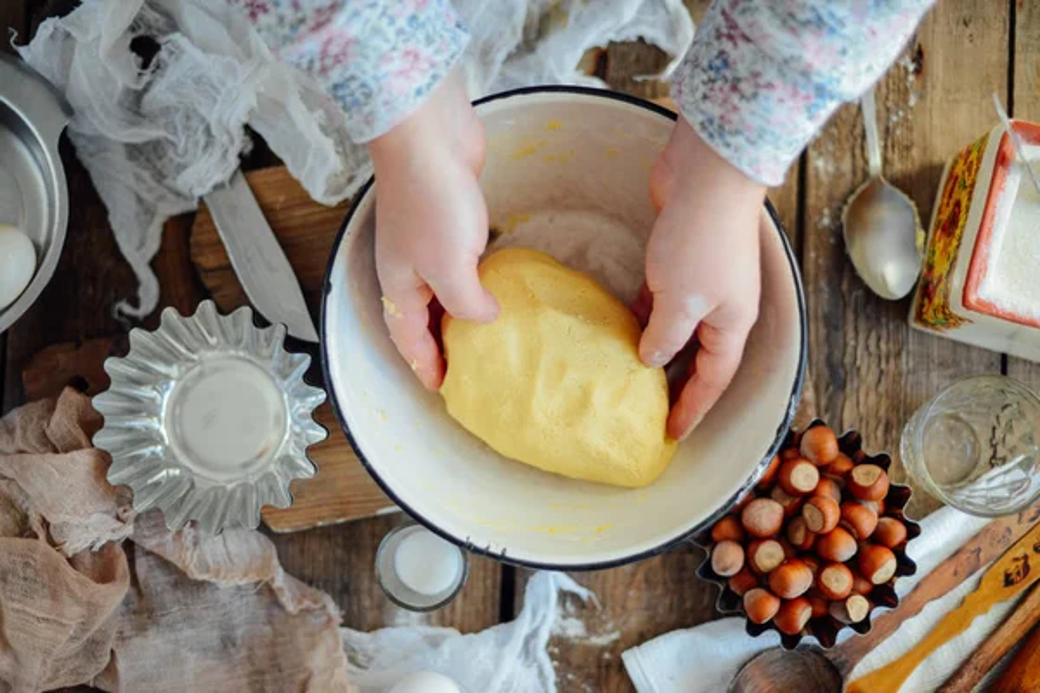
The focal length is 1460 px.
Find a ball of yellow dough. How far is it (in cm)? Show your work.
Position in the image: (557, 375)
Endpoints: (481, 264), (654, 479)
Apparent span = √((654 - 481)² + (479 - 264)²) = 276 px
Physical span ≈ 13.3 cm
Depth = focal length × physical span / apparent span = 1460 × 13.3 / 276 = 70.4 cm
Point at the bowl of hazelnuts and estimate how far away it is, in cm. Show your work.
Position in the image: (813, 541)
Endpoints: (747, 631), (881, 454)
Apparent span = √((881 - 747)² + (631 - 454)²) = 222 px
Physical span ≈ 11.2 cm
Depth = focal length × physical span / apparent span = 1460 × 11.2 / 222 = 73.7 cm
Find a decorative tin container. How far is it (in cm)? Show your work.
Position in the image: (208, 418)
Endpoints: (200, 305), (226, 527)
Apparent span = √((226 - 200)² + (527 - 305)²) = 224 px
Physical span ≈ 11.7 cm
Depth = focal length × physical span / apparent span = 1460 × 11.7 / 224 = 76.3 cm
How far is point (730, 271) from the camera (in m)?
0.620
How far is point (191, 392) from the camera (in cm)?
77.7
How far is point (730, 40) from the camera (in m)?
0.560
